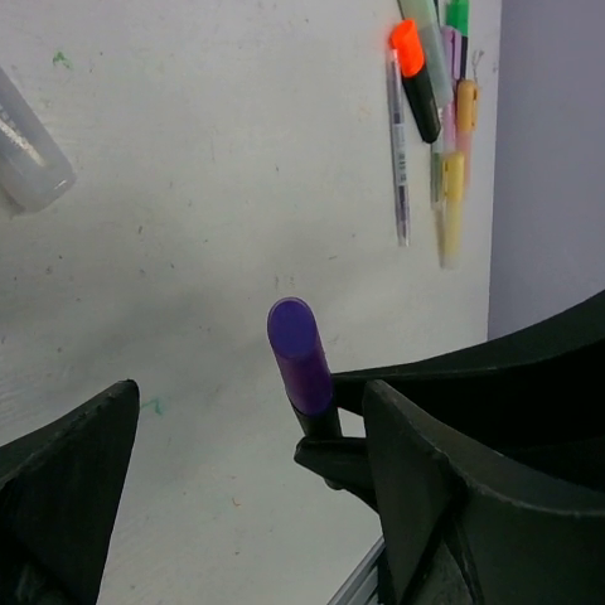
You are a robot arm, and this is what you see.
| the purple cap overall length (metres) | 0.043 |
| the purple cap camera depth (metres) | 0.149 |
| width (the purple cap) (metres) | 0.015 |
